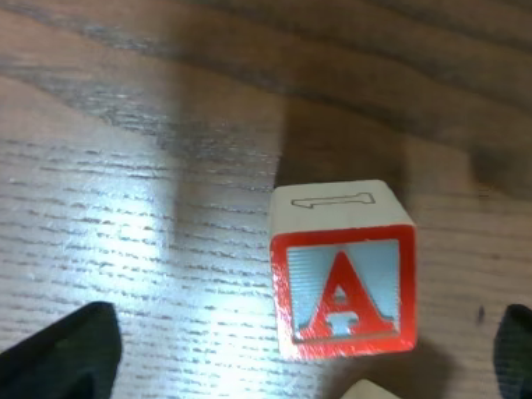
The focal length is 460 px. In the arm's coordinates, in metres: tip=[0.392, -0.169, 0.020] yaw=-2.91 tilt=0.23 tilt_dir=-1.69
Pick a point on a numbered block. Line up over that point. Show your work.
Numbered block: pixel (342, 228)
Going straight down, the gripper lands at: (299, 326)
Gap right in the image ≈ 0.008 m
Gap up in the image ≈ 0.023 m
Image right, in the arm's axes = (cos(yaw), sin(yaw)) = (cos(-2.91), sin(-2.91)) = (-0.973, -0.230)
Image up, in the arm's axes = (-sin(yaw), cos(yaw)) = (0.230, -0.973)
Move = gap right × image right + gap up × image up = 0.008 × (-0.973, -0.230) + 0.023 × (0.230, -0.973) = (-0.002, -0.024) m
New position = tip + move = (0.392, -0.169) + (-0.002, -0.024) = (0.390, -0.193) m
Length of the move = √((-0.002)² + (-0.024)²) = 0.024 m
Lined up already (within 0.02 m)? 0.024 ≥ 0.02, so no
